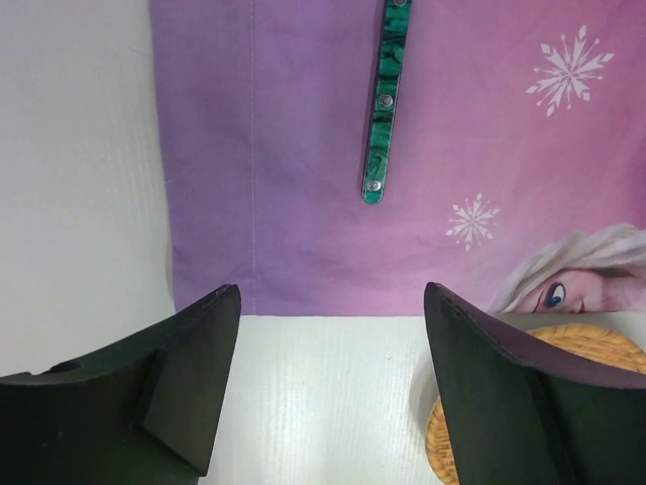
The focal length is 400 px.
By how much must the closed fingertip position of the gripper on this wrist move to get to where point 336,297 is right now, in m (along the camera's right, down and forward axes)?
(0.005, 0.016, 0.106)

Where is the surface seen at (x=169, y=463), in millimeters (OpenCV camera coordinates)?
(-36, 49, 87)

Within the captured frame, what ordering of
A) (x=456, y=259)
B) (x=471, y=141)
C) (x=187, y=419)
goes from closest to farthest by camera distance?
(x=187, y=419) < (x=471, y=141) < (x=456, y=259)

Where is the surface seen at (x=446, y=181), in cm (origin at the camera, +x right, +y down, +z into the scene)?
(7.0, -3.6, 23.3)

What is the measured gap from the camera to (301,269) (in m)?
0.24

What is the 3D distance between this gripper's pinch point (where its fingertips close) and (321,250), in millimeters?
93

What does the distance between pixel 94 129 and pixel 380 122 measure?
15.0 centimetres

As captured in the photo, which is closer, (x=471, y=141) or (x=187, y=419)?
(x=187, y=419)

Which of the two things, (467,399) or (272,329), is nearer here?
(467,399)

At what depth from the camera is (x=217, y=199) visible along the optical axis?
8.78 inches

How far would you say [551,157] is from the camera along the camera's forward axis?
232 millimetres

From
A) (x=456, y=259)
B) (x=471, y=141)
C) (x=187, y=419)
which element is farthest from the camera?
(x=456, y=259)

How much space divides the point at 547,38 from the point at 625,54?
0.05 metres

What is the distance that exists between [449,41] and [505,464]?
19.4 centimetres

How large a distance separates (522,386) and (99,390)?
0.07 m

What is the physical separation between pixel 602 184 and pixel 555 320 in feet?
0.34

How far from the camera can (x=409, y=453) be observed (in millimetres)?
327

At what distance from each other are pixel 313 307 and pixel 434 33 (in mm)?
171

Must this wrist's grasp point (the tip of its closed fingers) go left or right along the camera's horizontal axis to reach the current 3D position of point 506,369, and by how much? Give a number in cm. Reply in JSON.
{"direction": "right", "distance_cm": 3.5}

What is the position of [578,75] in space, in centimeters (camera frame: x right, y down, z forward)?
(13.6, -9.1, 21.1)

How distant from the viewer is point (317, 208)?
0.757 feet

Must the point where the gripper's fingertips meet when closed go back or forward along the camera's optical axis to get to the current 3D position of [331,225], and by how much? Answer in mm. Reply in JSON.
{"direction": "forward", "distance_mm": 87}

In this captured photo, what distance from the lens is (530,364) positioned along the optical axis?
0.07 m

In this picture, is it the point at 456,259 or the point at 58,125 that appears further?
the point at 456,259

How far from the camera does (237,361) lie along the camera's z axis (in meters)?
0.27

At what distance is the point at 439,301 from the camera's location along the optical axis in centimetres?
12.6

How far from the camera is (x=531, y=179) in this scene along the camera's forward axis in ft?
0.78
